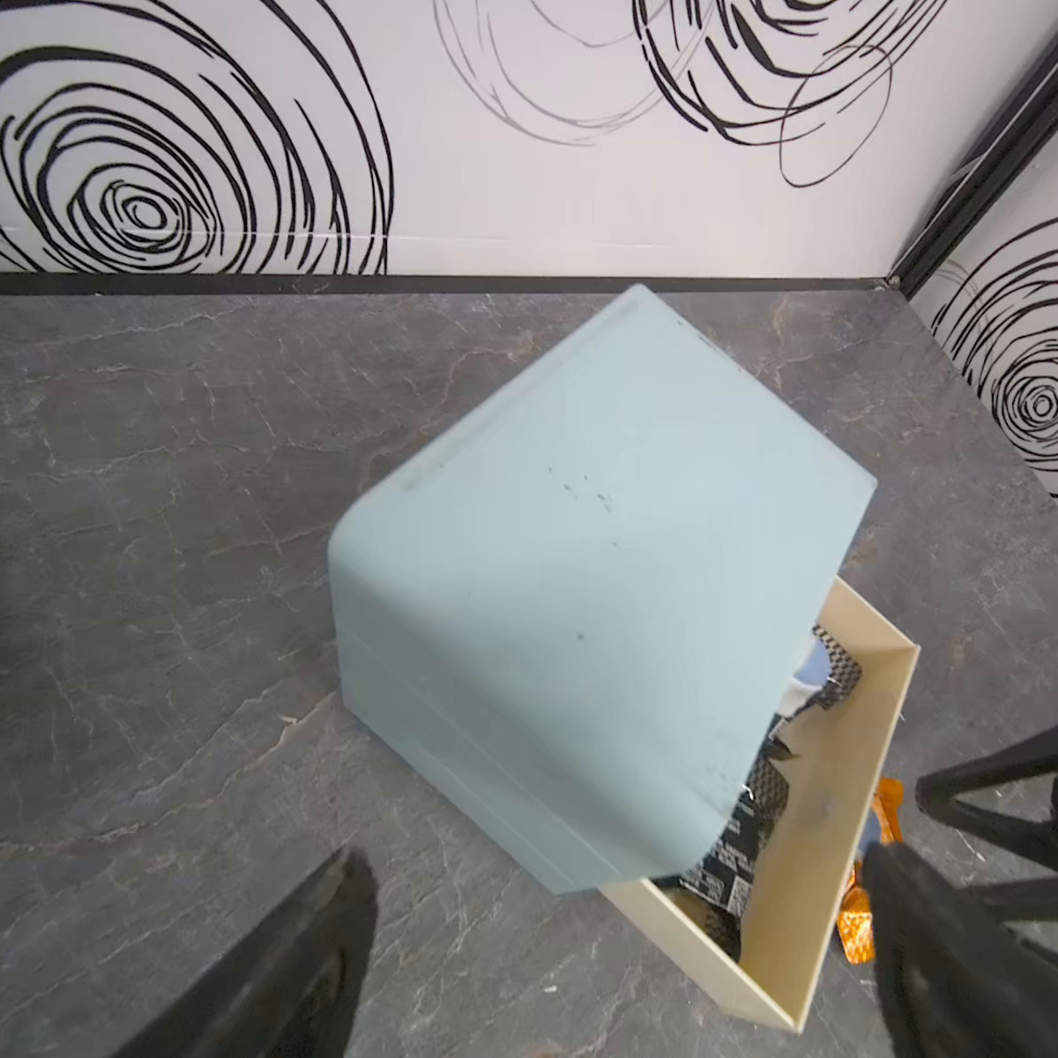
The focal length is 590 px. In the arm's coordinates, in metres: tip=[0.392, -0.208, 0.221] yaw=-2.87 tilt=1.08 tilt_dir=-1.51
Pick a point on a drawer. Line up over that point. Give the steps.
Drawer: at (838, 740)
Spot straight below the gripper: (443, 918)
Gap right in the picture ≈ 0.166 m
Gap up in the picture ≈ 0.067 m
Picture right, in the arm's axes = (cos(yaw), sin(yaw)) = (cos(-2.87), sin(-2.87)) = (-0.963, -0.268)
Picture up, in the arm's axes = (-sin(yaw), cos(yaw)) = (0.268, -0.963)
Move = gap right * picture right + gap up * picture up = 0.166 * (-0.963, -0.268) + 0.067 * (0.268, -0.963) = (-0.142, -0.109) m
Target = tip + move = (0.392, -0.208) + (-0.142, -0.109) = (0.250, -0.317) m
Length of the move = sqrt((-0.142)^2 + (-0.109)^2) = 0.179 m
Lined up already (within 0.02 m)? 0.179 >= 0.02, so no
